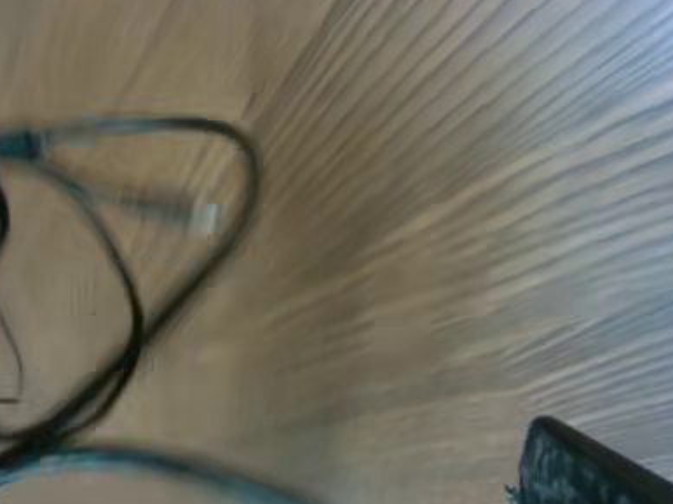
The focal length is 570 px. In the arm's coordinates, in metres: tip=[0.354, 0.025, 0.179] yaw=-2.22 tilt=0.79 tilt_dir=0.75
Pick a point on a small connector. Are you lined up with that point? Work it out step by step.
Small connector: pixel (204, 215)
Where the gripper would land if lowered straight down: (600, 223)
Gap right in the picture ≈ -0.252 m
Gap up in the picture ≈ -0.047 m
Picture right, in the arm's axes = (cos(yaw), sin(yaw)) = (cos(-2.22), sin(-2.22)) = (-0.605, -0.797)
Picture up, in the arm's axes = (-sin(yaw), cos(yaw)) = (0.797, -0.605)
Move = gap right × picture right + gap up × picture up = -0.252 × (-0.605, -0.797) + (-0.047) × (0.797, -0.605) = (0.115, 0.229) m
Goal = tip + move = (0.354, 0.025) + (0.115, 0.229) = (0.469, 0.254) m
Length of the move = √(0.115² + 0.229²) = 0.256 m
Lined up (within 0.02 m)? 0.256 ≥ 0.02, so no
